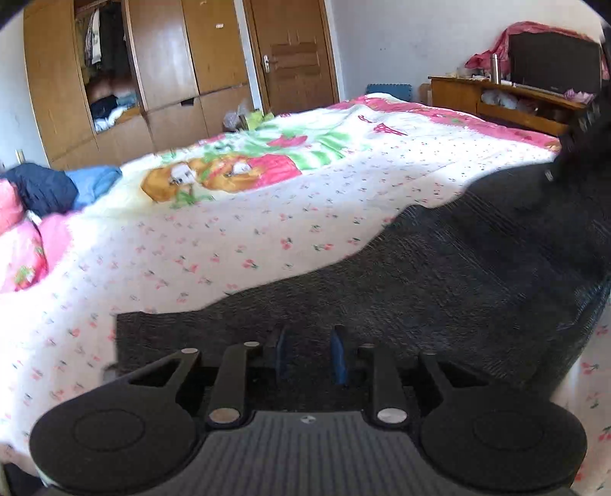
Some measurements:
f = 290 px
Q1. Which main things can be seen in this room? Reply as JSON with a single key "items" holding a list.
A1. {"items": ["bed", "floral bedsheet", "cartoon-print blanket", "dark garment", "wardrobe", "door", "television", "TV cabinet", "gripper"]}

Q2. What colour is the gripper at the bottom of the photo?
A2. Black

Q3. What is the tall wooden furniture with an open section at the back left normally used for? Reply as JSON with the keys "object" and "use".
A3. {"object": "wardrobe", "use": "storing clothes"}

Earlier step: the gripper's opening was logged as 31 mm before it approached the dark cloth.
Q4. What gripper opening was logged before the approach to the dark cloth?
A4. The logged gripper opening was 31 mm.

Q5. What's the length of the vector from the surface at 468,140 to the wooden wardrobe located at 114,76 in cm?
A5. Around 243 cm

